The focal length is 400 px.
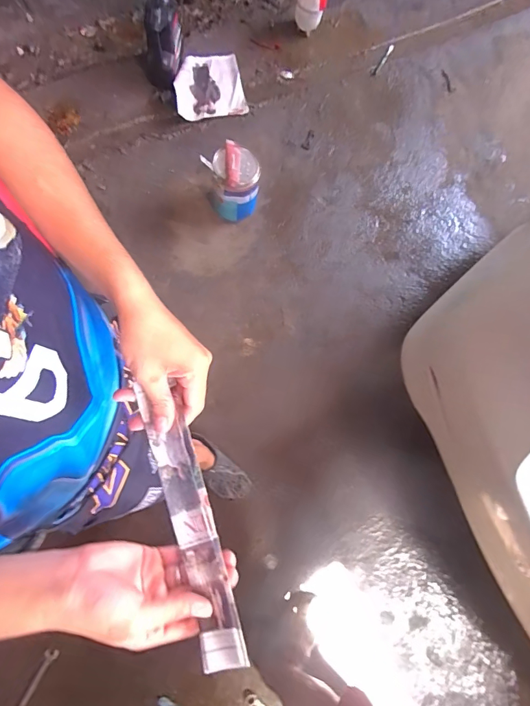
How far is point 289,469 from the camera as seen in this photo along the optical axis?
135.6 cm

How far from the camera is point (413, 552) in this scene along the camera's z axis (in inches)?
51.73

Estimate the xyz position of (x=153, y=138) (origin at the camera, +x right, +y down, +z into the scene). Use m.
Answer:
(-0.417, -0.804, 1.475)

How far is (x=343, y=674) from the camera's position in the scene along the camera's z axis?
49.46 inches

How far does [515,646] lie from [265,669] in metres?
0.79

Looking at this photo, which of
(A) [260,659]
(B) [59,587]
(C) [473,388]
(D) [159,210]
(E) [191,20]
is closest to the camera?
(B) [59,587]

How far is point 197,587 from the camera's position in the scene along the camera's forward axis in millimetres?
366

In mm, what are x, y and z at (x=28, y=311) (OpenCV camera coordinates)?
(-185, -33, 314)

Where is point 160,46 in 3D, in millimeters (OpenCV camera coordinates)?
(-360, -1058, 1355)

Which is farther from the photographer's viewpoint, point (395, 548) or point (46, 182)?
point (395, 548)

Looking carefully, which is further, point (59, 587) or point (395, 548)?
point (395, 548)

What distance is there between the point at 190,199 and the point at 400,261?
0.81 meters

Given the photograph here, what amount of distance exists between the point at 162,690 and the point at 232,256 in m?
1.37

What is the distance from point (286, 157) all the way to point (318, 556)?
143.5 centimetres

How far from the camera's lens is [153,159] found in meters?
1.47

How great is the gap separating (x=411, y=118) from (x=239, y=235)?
848 mm

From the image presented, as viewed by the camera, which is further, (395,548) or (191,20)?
(191,20)

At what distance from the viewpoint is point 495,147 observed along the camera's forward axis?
1581 mm

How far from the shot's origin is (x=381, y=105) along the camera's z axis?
157.9 cm

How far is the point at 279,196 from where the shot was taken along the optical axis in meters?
1.46

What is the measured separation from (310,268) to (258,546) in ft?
3.17

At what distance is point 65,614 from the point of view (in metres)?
0.32

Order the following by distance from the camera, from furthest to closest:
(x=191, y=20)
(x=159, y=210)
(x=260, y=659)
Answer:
(x=191, y=20) → (x=159, y=210) → (x=260, y=659)
